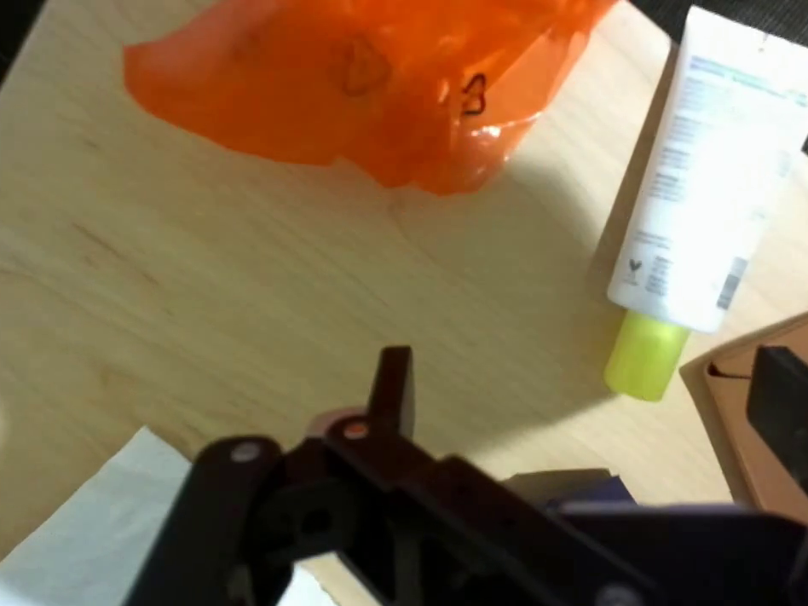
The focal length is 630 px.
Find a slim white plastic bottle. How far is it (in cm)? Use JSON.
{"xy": [707, 196], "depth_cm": 19.9}
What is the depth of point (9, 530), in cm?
27.1
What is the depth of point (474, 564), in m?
0.080
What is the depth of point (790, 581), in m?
0.072
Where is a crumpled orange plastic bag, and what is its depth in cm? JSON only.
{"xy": [361, 85], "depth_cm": 20.2}
